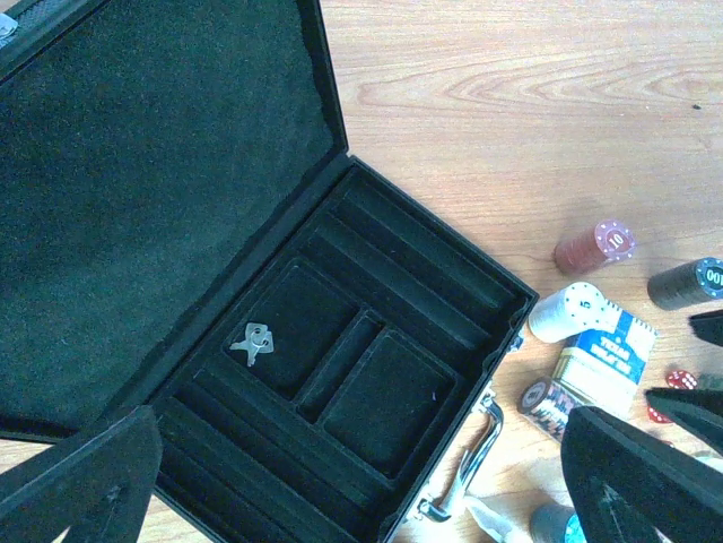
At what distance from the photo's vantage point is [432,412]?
35.9cm

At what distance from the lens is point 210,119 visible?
0.26 m

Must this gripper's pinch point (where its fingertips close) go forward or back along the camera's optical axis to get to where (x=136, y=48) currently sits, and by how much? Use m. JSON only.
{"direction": "forward", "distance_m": 0.099}

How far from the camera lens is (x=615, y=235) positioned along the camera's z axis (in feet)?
1.23

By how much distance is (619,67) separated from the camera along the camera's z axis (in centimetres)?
49.8

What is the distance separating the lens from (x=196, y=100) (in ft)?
0.78

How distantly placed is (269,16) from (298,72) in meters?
0.05

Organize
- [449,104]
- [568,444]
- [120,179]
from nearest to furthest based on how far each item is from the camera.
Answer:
[568,444], [120,179], [449,104]

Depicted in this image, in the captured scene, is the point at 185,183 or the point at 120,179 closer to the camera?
the point at 120,179

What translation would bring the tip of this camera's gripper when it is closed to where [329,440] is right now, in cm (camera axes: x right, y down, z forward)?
(-2.2, 9.0, 23.4)

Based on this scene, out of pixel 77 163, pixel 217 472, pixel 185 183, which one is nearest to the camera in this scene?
pixel 77 163

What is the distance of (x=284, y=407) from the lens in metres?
0.33

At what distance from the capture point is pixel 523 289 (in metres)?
0.38

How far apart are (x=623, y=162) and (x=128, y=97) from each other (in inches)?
18.57

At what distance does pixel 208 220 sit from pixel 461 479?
11.11 inches

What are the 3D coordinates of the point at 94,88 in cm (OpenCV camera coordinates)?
(-11.3, -8.0, 18.8)

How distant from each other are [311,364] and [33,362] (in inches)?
7.41

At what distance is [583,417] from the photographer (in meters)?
0.09

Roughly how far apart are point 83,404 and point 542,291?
380 mm

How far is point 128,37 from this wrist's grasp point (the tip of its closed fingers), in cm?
19.3

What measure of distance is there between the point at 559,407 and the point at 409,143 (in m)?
0.27

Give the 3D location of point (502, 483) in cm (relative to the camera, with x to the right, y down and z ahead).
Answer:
(12.1, 17.6, 36.8)

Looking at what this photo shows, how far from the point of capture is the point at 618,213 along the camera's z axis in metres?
0.45

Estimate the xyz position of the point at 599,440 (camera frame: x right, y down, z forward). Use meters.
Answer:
(0.045, 0.031, 0.081)

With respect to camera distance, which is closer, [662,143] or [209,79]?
[209,79]

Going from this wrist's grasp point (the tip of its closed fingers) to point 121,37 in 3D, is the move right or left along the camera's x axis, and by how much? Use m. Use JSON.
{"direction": "left", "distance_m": 0.101}

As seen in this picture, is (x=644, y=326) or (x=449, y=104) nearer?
(x=644, y=326)
